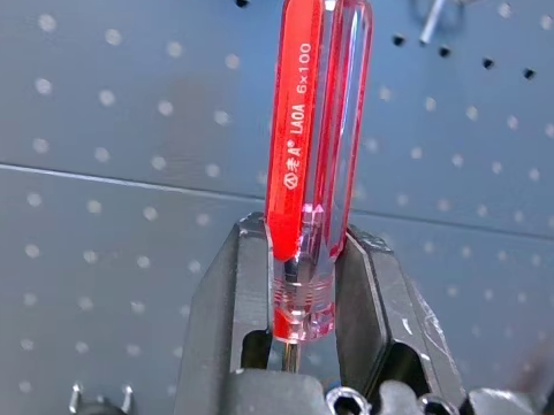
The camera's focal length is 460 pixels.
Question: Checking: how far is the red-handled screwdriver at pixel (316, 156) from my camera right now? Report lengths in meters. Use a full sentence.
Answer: From the lens, the red-handled screwdriver at pixel (316, 156) is about 0.109 meters away.

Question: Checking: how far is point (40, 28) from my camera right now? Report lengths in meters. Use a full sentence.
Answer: From the lens, point (40, 28) is about 0.180 meters away.

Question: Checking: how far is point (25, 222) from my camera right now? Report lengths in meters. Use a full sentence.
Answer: From the lens, point (25, 222) is about 0.201 meters away.

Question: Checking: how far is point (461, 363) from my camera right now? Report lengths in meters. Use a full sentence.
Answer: From the lens, point (461, 363) is about 0.269 meters away.

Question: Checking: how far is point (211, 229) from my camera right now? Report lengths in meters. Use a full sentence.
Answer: From the lens, point (211, 229) is about 0.216 meters away.

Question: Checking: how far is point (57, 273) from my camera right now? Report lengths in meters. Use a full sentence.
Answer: From the lens, point (57, 273) is about 0.211 meters away.

